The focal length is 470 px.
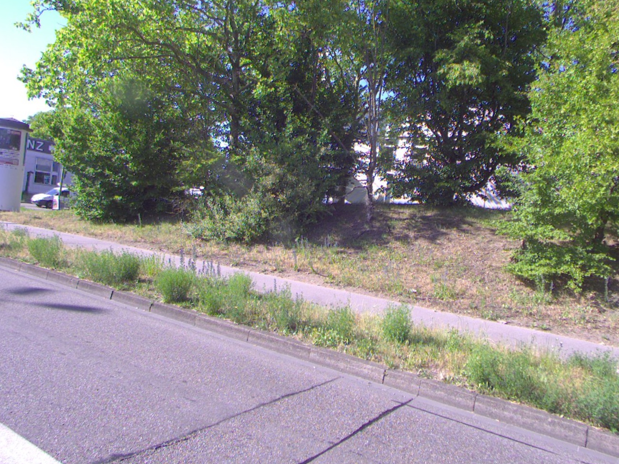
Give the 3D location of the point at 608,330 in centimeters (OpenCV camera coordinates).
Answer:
(518, 165, 789)

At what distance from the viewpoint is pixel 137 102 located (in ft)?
54.9

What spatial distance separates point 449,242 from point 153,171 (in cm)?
1085

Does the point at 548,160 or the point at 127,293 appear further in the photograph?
the point at 548,160

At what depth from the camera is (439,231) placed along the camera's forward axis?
1320 centimetres

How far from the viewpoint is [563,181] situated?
34.4 ft

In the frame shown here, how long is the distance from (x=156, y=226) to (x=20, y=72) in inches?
560

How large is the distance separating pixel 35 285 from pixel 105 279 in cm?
126

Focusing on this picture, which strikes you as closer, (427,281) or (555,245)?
(427,281)

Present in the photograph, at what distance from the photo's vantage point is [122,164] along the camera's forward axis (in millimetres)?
17177

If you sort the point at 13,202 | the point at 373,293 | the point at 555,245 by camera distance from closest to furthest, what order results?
the point at 373,293 → the point at 555,245 → the point at 13,202

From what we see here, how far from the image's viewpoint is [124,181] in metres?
17.4

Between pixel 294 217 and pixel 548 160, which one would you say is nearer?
pixel 548 160

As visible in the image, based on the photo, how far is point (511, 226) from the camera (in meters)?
10.6

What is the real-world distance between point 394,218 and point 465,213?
7.13 feet

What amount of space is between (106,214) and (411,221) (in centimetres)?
1113

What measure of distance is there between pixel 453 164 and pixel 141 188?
10916mm

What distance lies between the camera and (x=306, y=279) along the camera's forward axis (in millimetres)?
11105

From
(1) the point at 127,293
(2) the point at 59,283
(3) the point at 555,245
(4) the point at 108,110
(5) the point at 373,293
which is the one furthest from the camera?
(4) the point at 108,110

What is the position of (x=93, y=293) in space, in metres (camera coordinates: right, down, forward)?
(-3.66, 1.01, 8.30)

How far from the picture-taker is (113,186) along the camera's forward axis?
17402 millimetres

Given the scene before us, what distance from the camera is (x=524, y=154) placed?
440 inches

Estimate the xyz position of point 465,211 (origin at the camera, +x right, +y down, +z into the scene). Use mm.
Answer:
(4799, -601, 14271)
